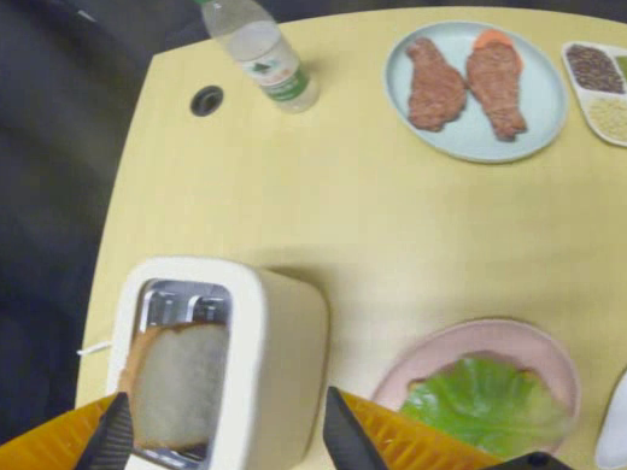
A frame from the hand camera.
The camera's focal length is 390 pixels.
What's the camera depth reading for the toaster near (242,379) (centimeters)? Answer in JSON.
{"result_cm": 21.5}
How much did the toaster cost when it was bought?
I can't tell from the photo what the toaster cost.
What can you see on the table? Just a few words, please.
Toaster, bread, bottle, plates, meat pieces, lettuce, divided dish
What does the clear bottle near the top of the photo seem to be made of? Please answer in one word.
Plastic
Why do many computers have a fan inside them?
The fan moves air through the computer to carry heat away from parts like the processor.
